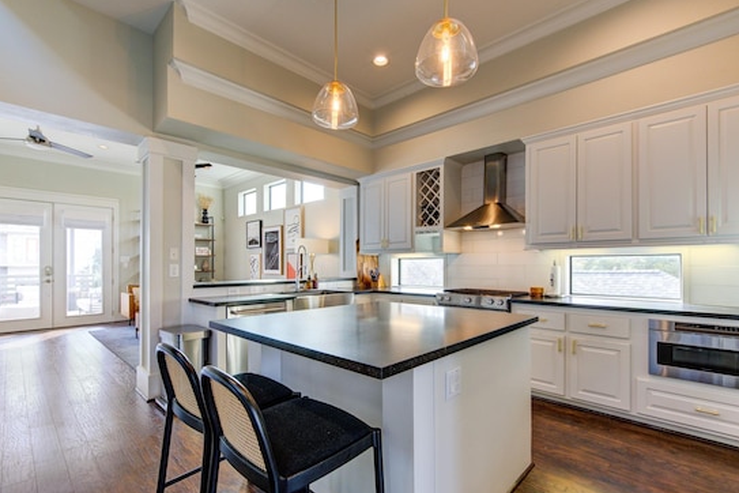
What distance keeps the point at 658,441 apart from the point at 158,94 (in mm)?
4804

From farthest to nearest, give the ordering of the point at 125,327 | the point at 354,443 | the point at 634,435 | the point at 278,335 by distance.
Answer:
the point at 125,327, the point at 634,435, the point at 278,335, the point at 354,443

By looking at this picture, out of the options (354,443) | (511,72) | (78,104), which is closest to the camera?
(354,443)

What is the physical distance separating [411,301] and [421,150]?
187 centimetres

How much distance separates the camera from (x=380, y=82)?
4330 millimetres

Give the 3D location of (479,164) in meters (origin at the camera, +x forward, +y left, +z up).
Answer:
(4.30, -1.33, 0.99)

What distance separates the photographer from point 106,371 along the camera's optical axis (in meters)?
4.10

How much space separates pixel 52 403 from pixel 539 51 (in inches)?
217

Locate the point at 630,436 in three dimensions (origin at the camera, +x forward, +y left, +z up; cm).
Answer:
(246, -186, -136)

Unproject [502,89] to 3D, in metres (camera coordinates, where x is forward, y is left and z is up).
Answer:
(3.59, -1.34, 1.57)

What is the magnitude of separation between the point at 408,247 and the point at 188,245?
8.17 ft

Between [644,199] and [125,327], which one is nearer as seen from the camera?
[644,199]

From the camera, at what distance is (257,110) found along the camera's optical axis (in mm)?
3643

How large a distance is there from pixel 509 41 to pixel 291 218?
4.73 meters

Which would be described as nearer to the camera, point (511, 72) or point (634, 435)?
point (634, 435)

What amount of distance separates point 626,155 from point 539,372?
77.4 inches

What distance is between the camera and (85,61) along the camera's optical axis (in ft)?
9.78

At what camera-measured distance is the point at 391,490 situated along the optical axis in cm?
130

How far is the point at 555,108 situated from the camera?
3332 millimetres

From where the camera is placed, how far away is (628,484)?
1.90 metres

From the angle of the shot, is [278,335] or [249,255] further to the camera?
[249,255]

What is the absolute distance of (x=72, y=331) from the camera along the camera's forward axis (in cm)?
631

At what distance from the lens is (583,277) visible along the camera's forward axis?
3495mm
